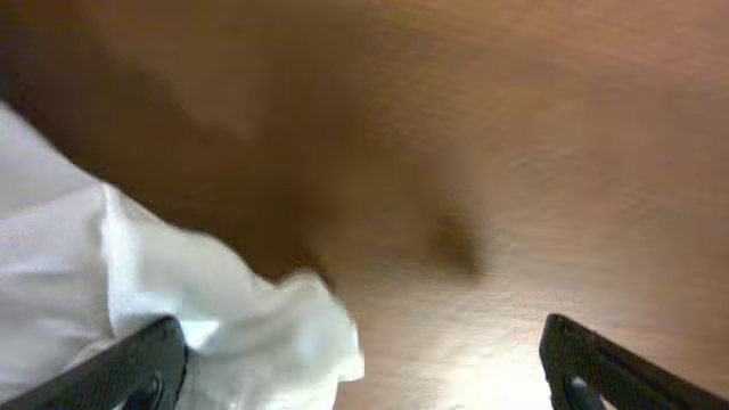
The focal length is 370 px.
How far does the camera sit from the white shirt at (x=115, y=286)? -> ~8.9 cm
Quick one: depth of point (x=587, y=350)? -> ~7.7 cm
Need the farther of point (x=492, y=344) and point (x=90, y=286) from the camera. -> point (x=492, y=344)
Pick the farther one: point (x=62, y=236) or point (x=464, y=156). -> point (x=464, y=156)
How far is point (x=346, y=27) from where the picture was taken? -> ~10.9 cm
What depth does the camera see point (x=246, y=42) at? -> ~10.5 cm
